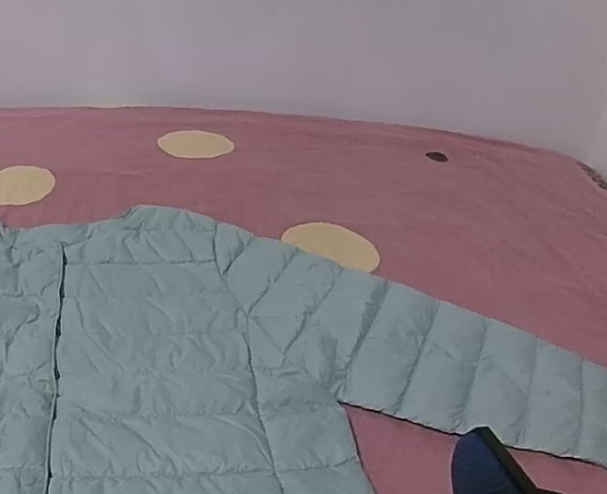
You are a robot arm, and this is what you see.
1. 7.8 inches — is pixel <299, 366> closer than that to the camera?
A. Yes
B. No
B.
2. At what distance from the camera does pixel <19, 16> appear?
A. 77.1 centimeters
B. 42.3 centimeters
A.
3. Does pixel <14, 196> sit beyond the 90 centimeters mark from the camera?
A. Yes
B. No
B.
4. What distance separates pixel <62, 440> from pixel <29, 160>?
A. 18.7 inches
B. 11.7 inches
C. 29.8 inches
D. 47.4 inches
A.
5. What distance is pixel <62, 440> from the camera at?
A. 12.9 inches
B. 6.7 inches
A.
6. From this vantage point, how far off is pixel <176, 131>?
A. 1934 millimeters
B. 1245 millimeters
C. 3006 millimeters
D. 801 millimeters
D.
